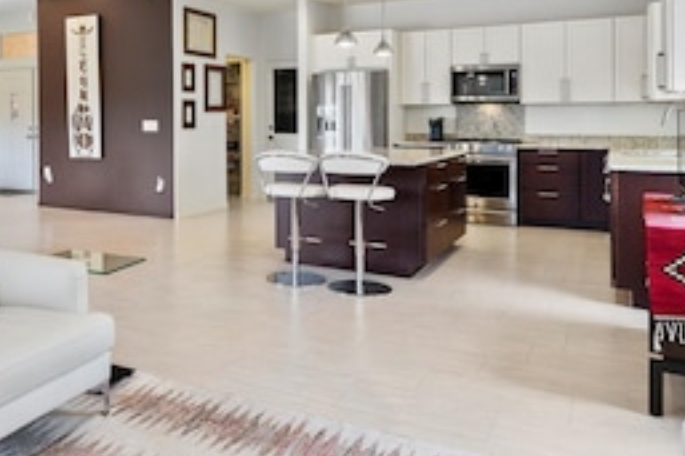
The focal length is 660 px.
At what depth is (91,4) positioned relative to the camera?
25.4 feet

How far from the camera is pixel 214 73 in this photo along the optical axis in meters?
8.22

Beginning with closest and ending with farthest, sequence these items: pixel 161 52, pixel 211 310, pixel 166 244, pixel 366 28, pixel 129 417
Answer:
pixel 129 417
pixel 211 310
pixel 166 244
pixel 161 52
pixel 366 28

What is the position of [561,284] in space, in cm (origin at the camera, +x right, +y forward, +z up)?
(149, 521, -34)

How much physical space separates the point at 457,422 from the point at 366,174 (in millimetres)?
2156

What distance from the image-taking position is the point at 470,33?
791cm

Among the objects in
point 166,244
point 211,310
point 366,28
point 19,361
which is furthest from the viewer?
point 366,28

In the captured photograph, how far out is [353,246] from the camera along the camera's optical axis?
5335 millimetres

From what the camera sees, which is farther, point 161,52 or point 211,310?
point 161,52

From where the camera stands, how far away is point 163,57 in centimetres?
742

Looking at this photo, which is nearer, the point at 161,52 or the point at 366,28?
the point at 161,52

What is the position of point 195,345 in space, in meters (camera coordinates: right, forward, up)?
(-0.82, 3.62, -0.61)

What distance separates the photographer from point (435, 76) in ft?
26.8

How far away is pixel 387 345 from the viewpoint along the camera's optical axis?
3763 mm

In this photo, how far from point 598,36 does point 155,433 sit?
6629 mm

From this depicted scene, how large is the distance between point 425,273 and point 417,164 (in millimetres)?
846

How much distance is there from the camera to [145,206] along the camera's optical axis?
7.88 meters

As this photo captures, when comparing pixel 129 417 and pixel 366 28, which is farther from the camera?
pixel 366 28

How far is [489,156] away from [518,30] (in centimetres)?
146

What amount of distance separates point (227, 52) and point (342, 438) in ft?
22.3

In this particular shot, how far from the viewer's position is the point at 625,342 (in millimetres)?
3962

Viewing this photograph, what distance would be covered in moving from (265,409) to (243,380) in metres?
0.32

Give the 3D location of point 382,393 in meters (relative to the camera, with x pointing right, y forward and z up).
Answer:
(0.14, 3.16, -0.70)
